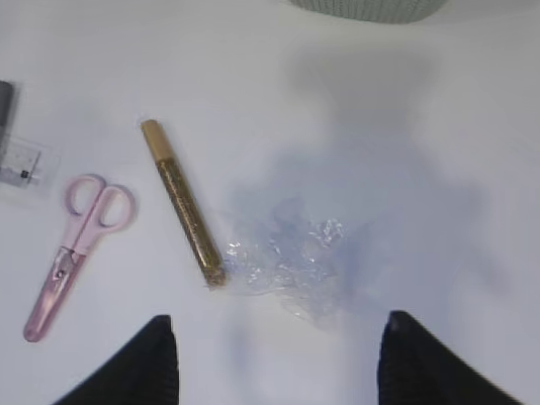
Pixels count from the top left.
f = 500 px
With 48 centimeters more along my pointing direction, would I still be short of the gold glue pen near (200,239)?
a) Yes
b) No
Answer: b
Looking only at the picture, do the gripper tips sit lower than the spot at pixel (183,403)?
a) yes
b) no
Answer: b
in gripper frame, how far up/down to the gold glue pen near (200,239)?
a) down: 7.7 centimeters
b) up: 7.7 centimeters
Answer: a
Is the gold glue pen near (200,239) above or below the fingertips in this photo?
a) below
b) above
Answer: b
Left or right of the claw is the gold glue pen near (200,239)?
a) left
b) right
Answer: a
